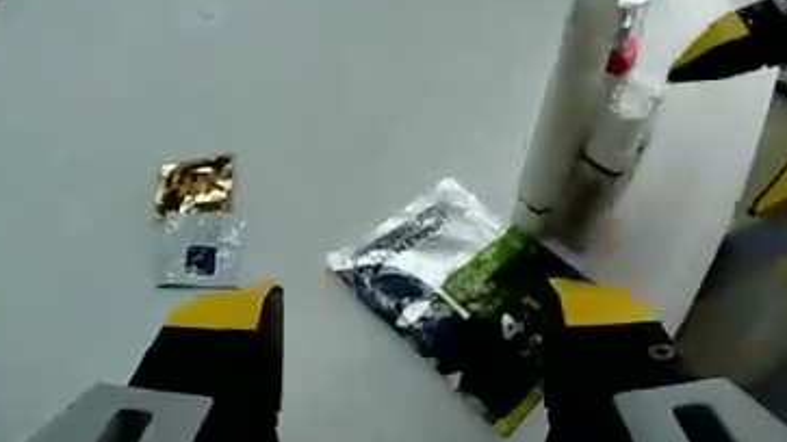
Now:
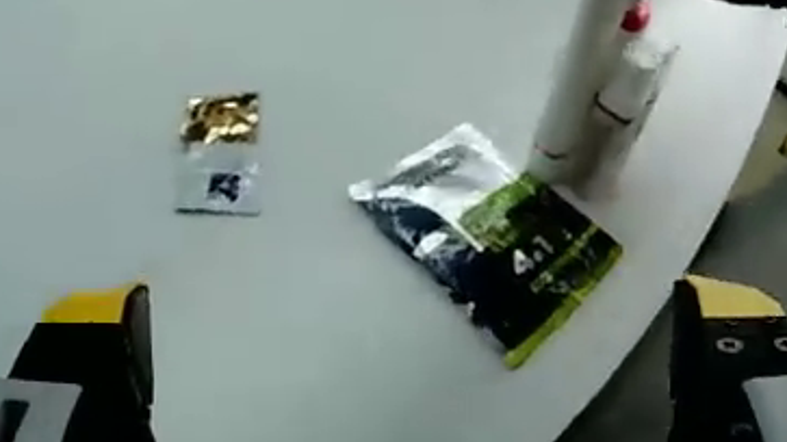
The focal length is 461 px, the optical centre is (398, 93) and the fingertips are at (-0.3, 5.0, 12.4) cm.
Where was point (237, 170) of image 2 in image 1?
[212, 241]
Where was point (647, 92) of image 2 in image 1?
[636, 140]
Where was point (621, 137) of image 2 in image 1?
[611, 188]
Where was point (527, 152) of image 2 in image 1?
[513, 205]
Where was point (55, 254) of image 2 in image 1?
[42, 330]
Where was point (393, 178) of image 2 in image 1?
[373, 243]
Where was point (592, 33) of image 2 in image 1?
[575, 82]
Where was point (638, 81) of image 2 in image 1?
[626, 131]
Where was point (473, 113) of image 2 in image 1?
[456, 167]
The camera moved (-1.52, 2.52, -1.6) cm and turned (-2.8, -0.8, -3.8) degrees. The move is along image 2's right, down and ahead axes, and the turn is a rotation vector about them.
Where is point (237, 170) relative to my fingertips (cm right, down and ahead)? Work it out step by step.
Same point in image 1: (212, 241)
Lens distortion: too large to triangulate
Depth ~ 31.3 cm
Right of the camera ~ -11.6 cm
Down from the camera ~ 5.5 cm
Offset = (right, down, depth) - fingertips = (-11.6, 5.5, 31.3) - (-0.3, 5.0, 12.4) = (-11.3, 0.5, 18.9) cm
If I closed now, would that point be between the fingertips? no
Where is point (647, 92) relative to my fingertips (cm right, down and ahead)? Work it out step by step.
Same point in image 1: (636, 140)
Lens distortion: too large to triangulate
Depth ~ 25.1 cm
Right of the camera ~ 15.1 cm
Down from the camera ~ -0.1 cm
Offset = (right, down, depth) - fingertips = (15.1, -0.1, 25.1) - (-0.3, 5.0, 12.4) = (15.4, -5.1, 12.7) cm
If I closed now, would that point be between the fingertips? no
